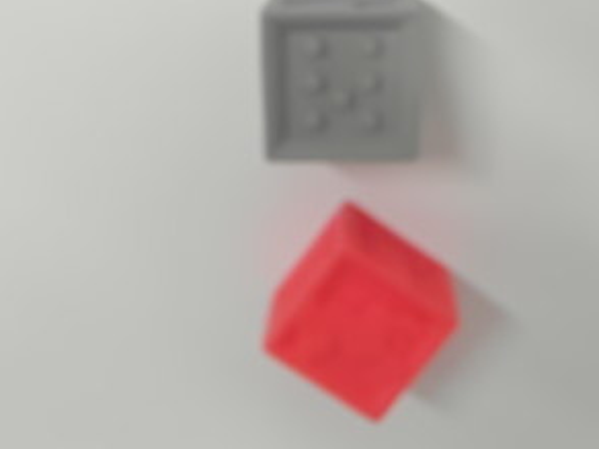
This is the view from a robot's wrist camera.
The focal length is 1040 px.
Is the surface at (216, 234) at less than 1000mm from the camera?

Yes

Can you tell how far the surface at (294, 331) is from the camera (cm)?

Somewhere near 38.8cm.

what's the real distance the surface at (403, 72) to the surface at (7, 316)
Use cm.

Looks like 20.4cm.

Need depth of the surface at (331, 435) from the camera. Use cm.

That's 46.1cm.

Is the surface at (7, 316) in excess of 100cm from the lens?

No

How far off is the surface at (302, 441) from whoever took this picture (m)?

Looks like 0.462m.

